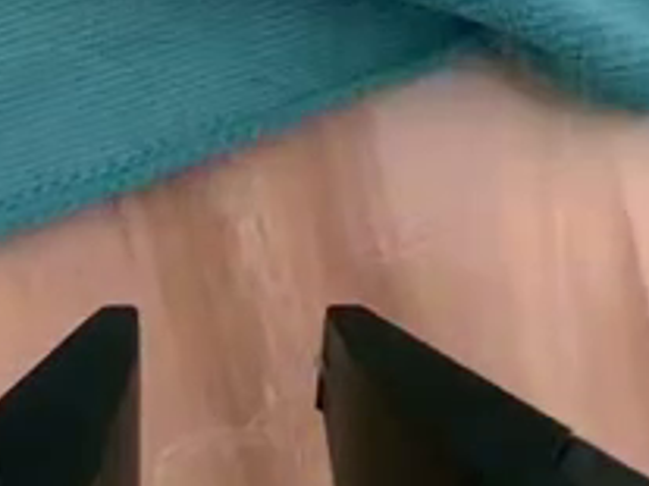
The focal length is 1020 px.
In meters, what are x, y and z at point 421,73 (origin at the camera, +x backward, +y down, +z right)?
(-0.135, -0.022, 0.012)

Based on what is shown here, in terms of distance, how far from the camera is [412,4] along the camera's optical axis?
13.1cm

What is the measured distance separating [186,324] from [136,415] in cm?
4.8

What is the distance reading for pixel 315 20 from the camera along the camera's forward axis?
13.1 cm

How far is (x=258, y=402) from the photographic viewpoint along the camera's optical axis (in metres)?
0.14

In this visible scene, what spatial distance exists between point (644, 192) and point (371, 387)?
0.217 feet

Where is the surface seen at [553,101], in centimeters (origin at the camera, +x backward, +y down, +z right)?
(-13.9, -1.9, 2.9)

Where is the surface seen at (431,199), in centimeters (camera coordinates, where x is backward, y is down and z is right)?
(-13.8, -0.6, 1.3)

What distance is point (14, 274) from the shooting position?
0.431 feet

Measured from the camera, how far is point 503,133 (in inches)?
5.45

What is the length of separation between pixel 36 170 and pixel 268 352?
39mm

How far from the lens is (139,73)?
0.13 metres

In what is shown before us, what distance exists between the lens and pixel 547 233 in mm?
140

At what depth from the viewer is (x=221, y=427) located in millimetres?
136

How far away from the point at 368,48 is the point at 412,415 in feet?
0.20

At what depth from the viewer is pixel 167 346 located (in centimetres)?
13.4
